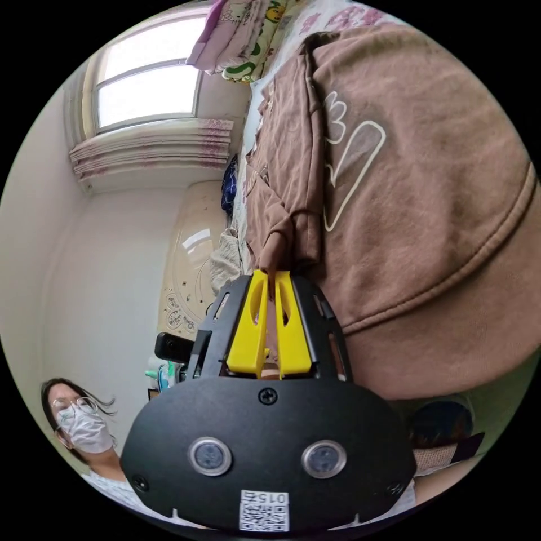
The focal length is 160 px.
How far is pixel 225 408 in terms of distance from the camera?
0.135ft

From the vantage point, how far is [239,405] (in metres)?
0.04

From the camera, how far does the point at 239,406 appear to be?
0.04 meters
